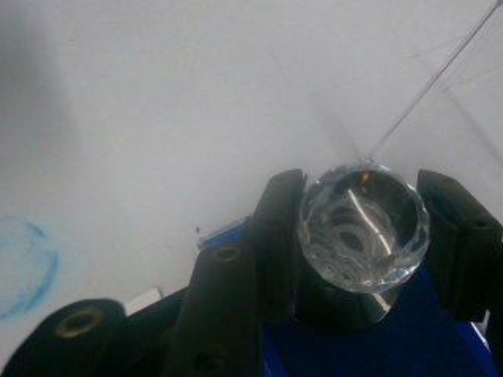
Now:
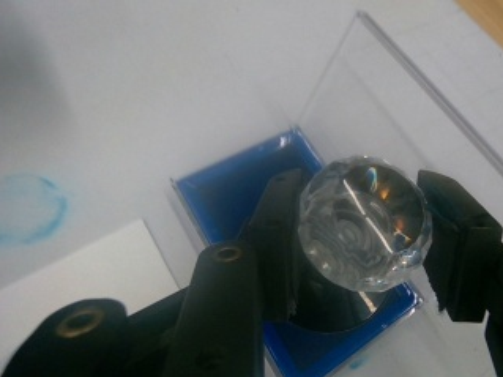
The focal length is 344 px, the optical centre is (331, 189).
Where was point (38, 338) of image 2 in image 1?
on the gripper
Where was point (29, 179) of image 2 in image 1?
[13, 223]
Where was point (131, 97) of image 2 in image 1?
[150, 110]
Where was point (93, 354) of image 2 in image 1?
on the gripper
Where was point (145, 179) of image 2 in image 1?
[163, 227]
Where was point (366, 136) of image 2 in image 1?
[457, 171]
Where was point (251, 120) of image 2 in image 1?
[304, 146]
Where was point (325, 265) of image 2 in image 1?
moved
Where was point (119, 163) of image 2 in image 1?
[130, 203]
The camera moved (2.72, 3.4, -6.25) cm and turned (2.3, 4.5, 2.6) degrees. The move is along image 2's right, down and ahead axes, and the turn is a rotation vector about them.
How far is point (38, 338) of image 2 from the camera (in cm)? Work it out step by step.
Same point in image 1: it moves with the camera, so can't triangulate
Estimated depth ~ 5.3 cm
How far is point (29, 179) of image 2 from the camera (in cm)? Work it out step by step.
Same point in image 1: (13, 223)
Lens distortion: small
Corrected for the turn = (13, 223) rotated by (-2.3, -4.5, -2.6) degrees = (-41, 257)
Shift in y = 257 - 179 = 78 px
Pixels from centre = 257 - 189 = 68 px
Depth = (focal length * move down - pixels from centre * move ahead) / shift = (344 * 3.4 - 68 * (-6.25)) / 78 = (1169.6 - (-425)) / 78 = 1594.6 / 78 = 20.4 cm
